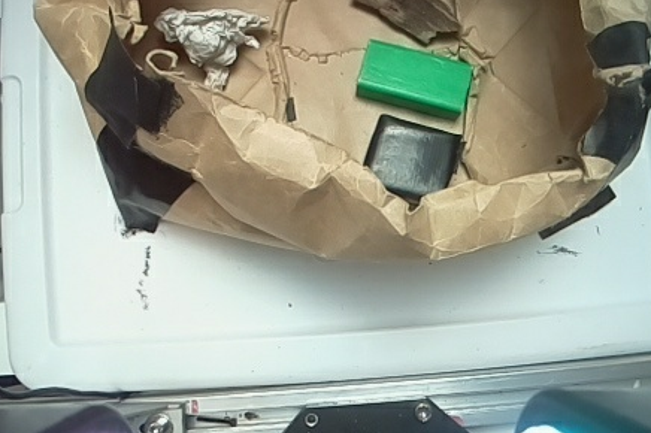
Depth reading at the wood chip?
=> 10.9 in.
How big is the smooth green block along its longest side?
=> 2.4 in.
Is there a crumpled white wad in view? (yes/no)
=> Yes.
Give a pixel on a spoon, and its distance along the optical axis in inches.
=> I don't see the spoon anywhere in the frame.
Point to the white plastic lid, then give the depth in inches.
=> (x=350, y=306), 11.2 in
